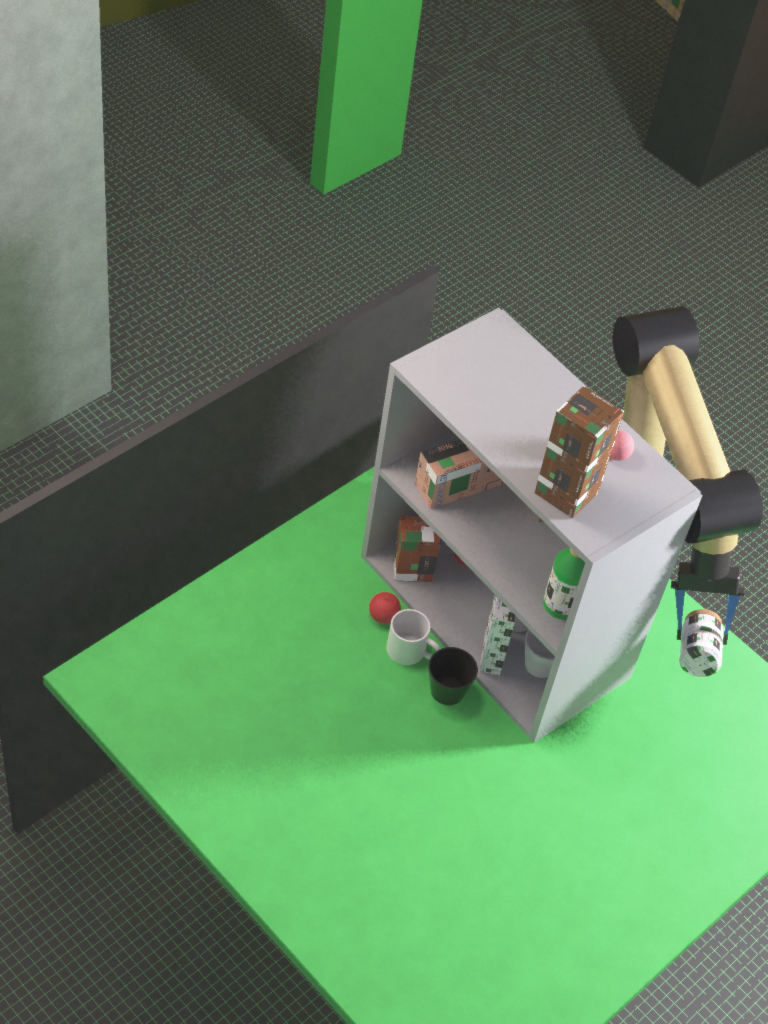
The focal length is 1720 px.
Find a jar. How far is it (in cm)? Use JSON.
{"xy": [701, 643], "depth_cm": 298.7}
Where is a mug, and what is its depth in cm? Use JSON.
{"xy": [409, 637], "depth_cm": 319.5}
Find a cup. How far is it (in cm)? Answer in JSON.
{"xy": [451, 674], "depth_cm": 314.6}
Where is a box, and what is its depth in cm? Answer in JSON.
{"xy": [452, 474], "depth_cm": 298.6}
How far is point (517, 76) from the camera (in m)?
5.605
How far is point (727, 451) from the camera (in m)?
4.668
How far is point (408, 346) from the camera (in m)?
3.554
